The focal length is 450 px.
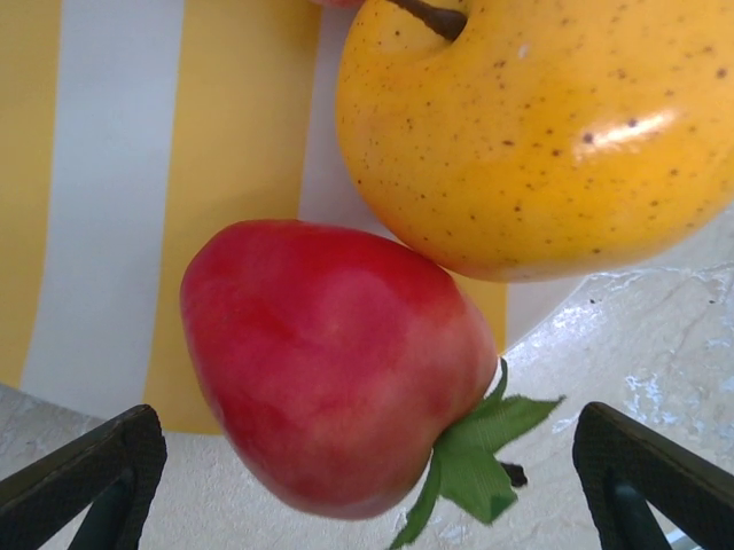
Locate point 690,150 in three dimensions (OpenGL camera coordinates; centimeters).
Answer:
(4.5, 1.7, -6.0)

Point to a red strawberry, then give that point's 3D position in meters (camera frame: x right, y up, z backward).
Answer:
(333, 361), at (-0.005, -0.016, -0.079)

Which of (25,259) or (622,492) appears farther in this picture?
(25,259)

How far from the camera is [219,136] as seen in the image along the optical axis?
0.377 ft

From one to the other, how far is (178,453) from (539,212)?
12.0 centimetres

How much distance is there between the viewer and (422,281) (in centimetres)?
8.8

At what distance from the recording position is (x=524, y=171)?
0.215 ft

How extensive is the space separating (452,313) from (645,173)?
0.133ft

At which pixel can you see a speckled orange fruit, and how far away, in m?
(539, 126), 0.063 m

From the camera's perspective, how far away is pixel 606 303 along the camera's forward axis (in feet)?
0.479

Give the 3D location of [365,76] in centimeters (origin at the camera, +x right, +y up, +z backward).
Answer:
(0.1, 3.7, -8.5)

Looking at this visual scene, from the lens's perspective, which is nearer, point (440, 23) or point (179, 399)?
point (440, 23)

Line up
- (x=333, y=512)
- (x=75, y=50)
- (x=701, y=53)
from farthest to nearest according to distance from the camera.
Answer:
(x=75, y=50) → (x=333, y=512) → (x=701, y=53)

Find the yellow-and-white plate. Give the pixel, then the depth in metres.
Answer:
[115,172], 0.111 metres

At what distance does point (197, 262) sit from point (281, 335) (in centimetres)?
3.7

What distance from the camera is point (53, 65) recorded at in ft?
0.358

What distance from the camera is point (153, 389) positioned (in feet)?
0.383

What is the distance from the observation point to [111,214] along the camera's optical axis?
0.111 m

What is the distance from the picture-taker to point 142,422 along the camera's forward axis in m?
0.085
